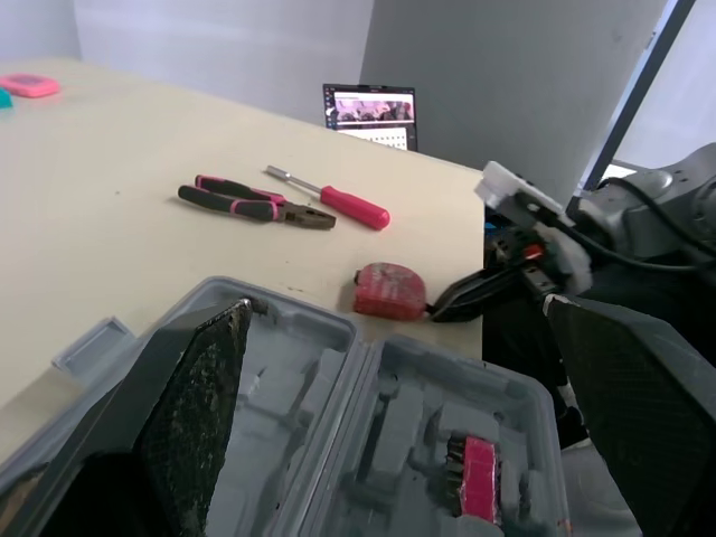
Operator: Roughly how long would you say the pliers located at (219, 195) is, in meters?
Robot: 0.145 meters
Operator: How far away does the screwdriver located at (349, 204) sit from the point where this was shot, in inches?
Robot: 17.8 inches
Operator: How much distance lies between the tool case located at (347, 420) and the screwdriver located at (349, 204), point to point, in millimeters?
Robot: 264 millimeters
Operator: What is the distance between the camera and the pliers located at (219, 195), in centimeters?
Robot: 43.3 centimeters
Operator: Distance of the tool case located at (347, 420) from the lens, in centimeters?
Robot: 23.3 centimeters
